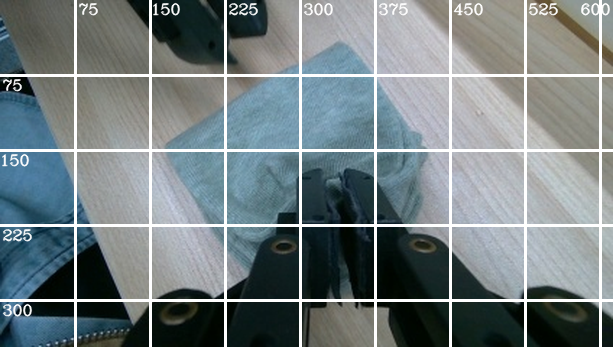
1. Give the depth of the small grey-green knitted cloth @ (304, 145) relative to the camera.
101mm.
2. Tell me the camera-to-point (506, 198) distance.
121mm.
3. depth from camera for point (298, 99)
107mm.
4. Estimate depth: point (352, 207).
70mm.
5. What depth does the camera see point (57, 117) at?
145mm.
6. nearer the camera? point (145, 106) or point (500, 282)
Point (500, 282).
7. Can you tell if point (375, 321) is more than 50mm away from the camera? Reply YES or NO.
YES.
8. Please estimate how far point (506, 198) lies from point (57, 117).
199mm.
